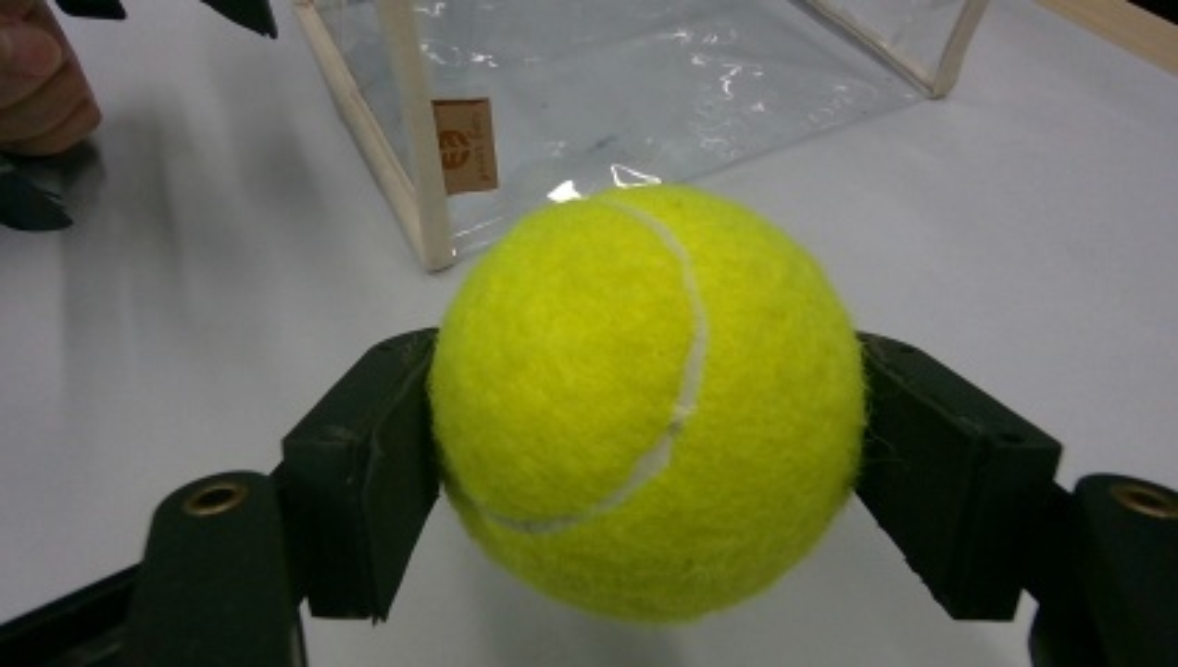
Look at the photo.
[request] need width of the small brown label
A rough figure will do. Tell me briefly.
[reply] I'd estimate 17 millimeters.
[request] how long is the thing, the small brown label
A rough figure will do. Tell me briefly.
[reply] My estimate is 28 millimeters.
